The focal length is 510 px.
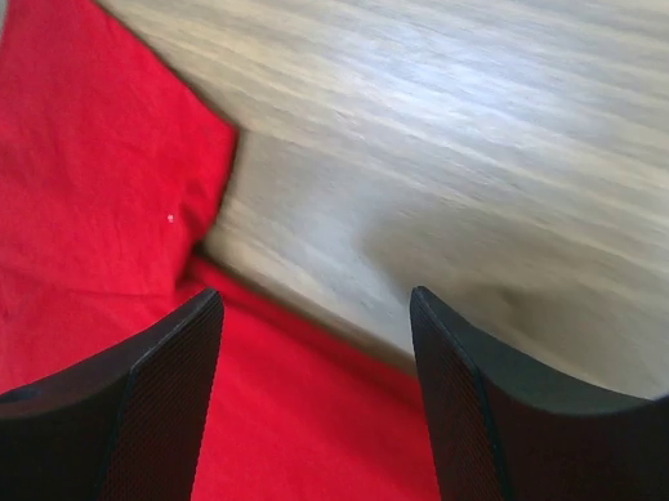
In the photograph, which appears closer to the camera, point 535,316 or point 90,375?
point 90,375

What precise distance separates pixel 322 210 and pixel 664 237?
103 millimetres

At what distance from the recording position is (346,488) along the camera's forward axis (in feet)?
0.641

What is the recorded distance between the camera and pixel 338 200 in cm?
17.8

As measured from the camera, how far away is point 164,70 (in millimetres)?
205

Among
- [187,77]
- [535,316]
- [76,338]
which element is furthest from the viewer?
[76,338]

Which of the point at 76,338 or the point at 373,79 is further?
the point at 76,338

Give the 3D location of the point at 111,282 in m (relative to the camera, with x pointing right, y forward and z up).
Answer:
(-0.101, 0.230, -0.015)

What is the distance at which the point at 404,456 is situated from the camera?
17.9 centimetres

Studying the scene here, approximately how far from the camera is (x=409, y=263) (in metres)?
0.169

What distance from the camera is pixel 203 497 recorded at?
243mm

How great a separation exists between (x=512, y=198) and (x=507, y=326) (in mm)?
39

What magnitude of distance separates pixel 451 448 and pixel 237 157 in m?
0.135

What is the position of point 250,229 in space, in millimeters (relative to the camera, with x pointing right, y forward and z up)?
(-33, 200, 8)

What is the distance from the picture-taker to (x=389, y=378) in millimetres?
178

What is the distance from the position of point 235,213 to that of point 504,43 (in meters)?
0.115

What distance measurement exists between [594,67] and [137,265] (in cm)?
18.6

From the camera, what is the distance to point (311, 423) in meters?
0.196

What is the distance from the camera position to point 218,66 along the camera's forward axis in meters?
0.193

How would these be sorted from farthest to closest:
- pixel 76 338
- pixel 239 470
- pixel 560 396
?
pixel 76 338 → pixel 239 470 → pixel 560 396

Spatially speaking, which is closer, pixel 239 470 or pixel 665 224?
pixel 665 224

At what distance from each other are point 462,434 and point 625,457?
50 millimetres

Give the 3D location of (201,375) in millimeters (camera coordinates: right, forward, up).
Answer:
(-33, 128, -31)
